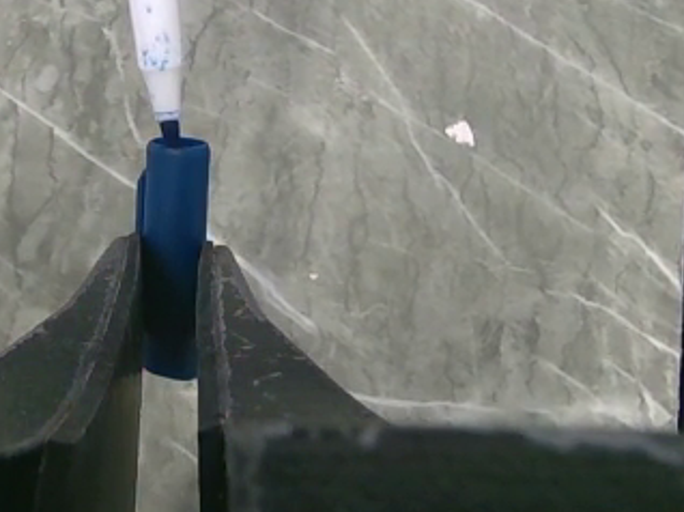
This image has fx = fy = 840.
Q1. Estimate depth: the spot at [442, 87]. Tell me briefly.
A1. Approximately 27.9 cm.

Q2. The spot at [127, 399] to the spot at [442, 87], how far? Tell me briefly.
A2. It comes to 19.2 cm.

Q3. In terms of distance to the camera, which is greater: the spot at [127, 399] or the spot at [603, 330]? Tell me briefly.
A3. The spot at [603, 330] is further.

Q4. For the log: distance between the spot at [65, 59] and the spot at [558, 231]? Tell me briefly.
A4. Just about 16.3 cm.

Q5. What depth would a depth sensor at the camera report for the spot at [399, 149]? Tell me briefly.
A5. Depth: 26.8 cm.

Q6. What distance separates the spot at [558, 231] from the camera? Tell me briefly.
A6. It's about 26.8 cm away.

